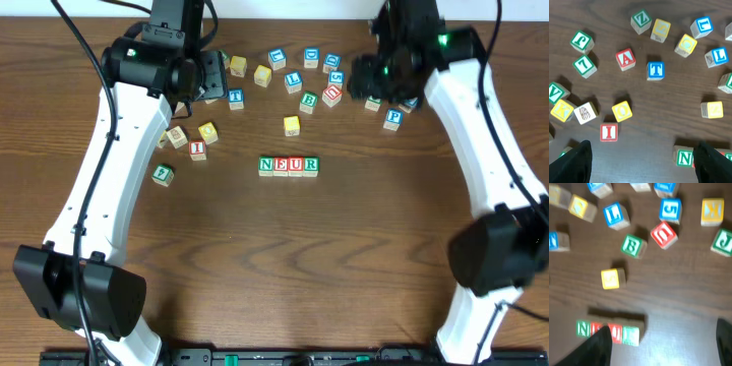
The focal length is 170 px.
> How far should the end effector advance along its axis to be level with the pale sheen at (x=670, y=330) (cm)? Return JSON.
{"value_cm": 15.2}
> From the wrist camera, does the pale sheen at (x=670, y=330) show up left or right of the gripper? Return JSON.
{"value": "right"}
